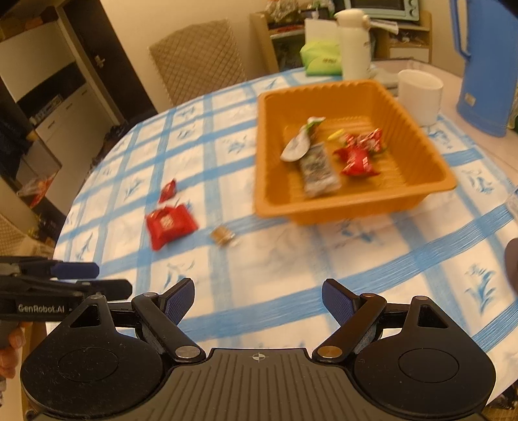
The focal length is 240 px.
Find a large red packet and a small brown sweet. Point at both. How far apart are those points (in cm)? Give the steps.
Large red packet: pixel (170, 223), depth ~ 30.5 cm
Small brown sweet: pixel (222, 234), depth ~ 29.1 cm
Gap in the image plane ~ 7.3 cm
Depth gap = 30.5 - 29.1 = 1.4 cm
Distance = sqrt(gap in the image plane**2 + depth gap**2) = sqrt(7.3**2 + 1.4**2) = 7.4 cm
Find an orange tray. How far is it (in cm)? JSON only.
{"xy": [352, 203], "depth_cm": 20.5}
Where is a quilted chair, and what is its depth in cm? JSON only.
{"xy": [197, 61], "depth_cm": 98.4}
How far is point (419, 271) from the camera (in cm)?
21.0
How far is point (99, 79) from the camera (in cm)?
218.9
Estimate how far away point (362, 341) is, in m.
0.063
